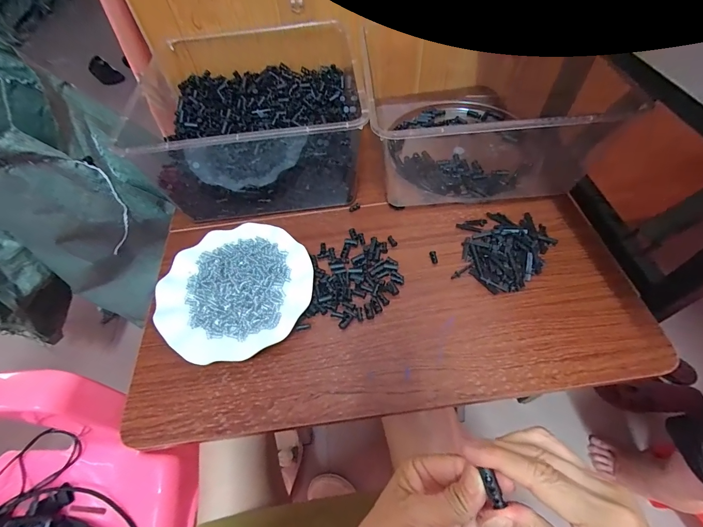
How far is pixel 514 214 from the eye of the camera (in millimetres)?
463

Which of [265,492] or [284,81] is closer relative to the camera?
[265,492]

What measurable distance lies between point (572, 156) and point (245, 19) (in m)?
0.543

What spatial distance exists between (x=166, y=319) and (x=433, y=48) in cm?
59.7

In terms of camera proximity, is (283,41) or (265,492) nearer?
(265,492)

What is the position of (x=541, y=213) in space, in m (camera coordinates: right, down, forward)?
(0.259, -0.068, 0.462)

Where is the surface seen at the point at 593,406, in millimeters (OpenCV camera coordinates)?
(583, 345, 815)

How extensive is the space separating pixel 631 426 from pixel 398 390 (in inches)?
29.61

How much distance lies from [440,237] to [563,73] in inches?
13.75

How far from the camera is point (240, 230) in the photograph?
45.3cm

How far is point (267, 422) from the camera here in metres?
0.339

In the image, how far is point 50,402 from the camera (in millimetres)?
397

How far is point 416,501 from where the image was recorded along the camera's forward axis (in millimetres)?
220

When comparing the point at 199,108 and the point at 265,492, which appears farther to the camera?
the point at 199,108

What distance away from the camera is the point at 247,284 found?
40.9 cm

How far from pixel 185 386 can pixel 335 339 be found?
0.168m

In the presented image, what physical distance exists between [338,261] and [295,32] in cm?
38.8

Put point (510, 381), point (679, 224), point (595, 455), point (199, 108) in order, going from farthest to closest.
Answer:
point (595, 455), point (199, 108), point (679, 224), point (510, 381)

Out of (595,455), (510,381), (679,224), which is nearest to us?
(510,381)

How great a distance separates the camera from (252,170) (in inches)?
17.01

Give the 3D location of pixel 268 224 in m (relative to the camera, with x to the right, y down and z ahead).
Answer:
(-0.114, -0.053, 0.463)

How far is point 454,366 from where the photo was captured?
362 mm

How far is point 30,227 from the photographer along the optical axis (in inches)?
20.60
